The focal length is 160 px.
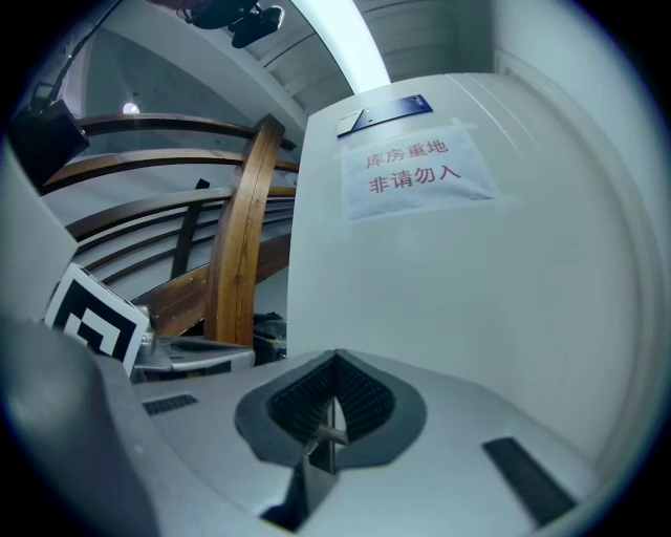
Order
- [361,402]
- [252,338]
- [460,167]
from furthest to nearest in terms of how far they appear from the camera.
[252,338] > [460,167] > [361,402]

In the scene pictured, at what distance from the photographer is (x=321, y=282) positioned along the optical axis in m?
0.32

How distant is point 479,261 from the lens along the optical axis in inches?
7.75

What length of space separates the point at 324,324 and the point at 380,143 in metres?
0.43

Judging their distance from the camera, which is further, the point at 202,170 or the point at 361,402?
the point at 202,170

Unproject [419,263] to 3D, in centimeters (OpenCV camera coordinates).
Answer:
(13.5, -1.0, 24.1)

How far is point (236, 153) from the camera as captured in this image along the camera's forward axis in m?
0.56

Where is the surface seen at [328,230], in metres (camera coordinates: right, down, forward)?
(-0.019, -0.086, 0.336)

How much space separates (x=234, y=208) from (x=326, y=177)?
0.40 m

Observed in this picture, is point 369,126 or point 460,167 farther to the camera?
point 369,126

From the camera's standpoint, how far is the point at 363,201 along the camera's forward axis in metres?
0.31

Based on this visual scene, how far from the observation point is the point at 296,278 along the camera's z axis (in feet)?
1.16

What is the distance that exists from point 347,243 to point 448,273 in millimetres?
187

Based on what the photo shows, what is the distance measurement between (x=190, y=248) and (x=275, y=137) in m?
1.43

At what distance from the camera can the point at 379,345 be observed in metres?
0.25

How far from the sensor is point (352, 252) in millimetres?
300

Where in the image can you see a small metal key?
(328, 432)

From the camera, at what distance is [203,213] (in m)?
1.45
